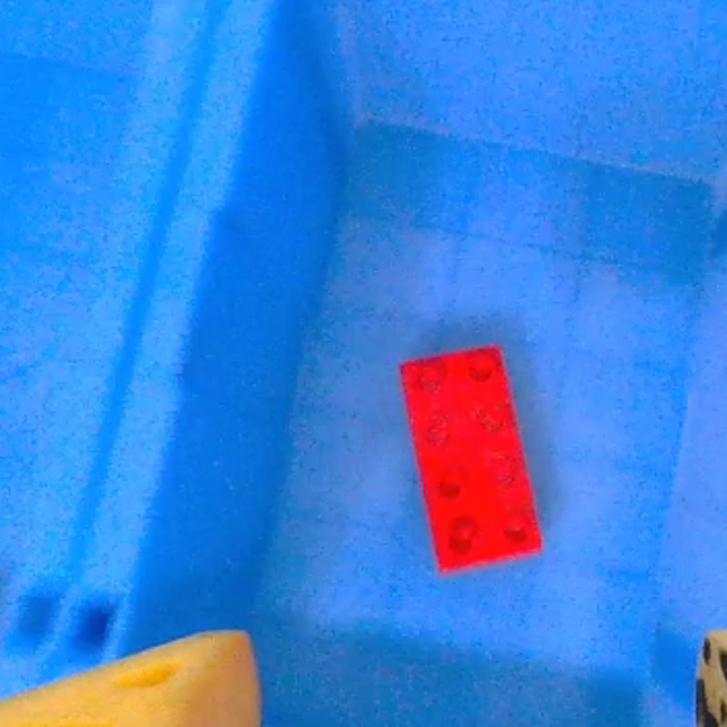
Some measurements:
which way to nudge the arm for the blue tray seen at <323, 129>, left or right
Left
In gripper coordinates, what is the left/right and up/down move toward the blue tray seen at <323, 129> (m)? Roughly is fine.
Left by 0.04 m, up by 0.03 m
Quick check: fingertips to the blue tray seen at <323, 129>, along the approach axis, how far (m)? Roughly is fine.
~0.17 m
